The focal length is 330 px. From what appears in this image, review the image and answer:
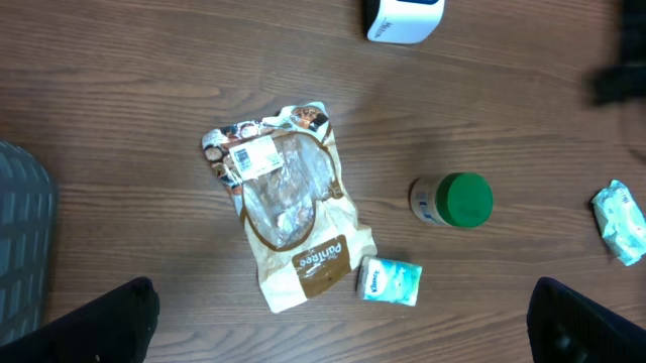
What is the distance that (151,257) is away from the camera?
14.21 inches

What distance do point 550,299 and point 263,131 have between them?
330 mm

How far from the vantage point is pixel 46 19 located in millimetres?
340

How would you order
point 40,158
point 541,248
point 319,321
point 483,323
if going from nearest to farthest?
point 40,158
point 319,321
point 483,323
point 541,248

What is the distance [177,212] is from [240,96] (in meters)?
0.154

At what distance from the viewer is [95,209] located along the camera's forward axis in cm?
34.7

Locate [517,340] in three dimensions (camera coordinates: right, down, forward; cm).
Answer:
(29.7, 24.3, 49.9)

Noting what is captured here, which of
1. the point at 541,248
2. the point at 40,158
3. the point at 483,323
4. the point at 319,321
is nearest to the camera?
the point at 40,158

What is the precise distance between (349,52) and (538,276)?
45.1cm

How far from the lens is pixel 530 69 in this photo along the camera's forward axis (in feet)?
1.723

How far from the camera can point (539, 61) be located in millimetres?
531

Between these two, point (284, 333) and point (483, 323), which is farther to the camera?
point (483, 323)

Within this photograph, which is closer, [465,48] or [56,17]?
[56,17]

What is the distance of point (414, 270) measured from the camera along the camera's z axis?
416mm

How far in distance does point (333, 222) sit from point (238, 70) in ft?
0.708

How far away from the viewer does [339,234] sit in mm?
388

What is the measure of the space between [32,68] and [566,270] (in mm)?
773

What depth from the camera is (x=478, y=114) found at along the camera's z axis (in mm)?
493

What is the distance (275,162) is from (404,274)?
0.698 feet

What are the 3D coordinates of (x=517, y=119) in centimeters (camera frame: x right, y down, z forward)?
(30.5, -10.0, 51.4)

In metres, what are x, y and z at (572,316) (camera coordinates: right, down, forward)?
(0.058, 0.031, 0.075)

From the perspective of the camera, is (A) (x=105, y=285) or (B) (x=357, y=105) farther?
(B) (x=357, y=105)

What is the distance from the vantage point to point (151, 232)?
1.186 feet
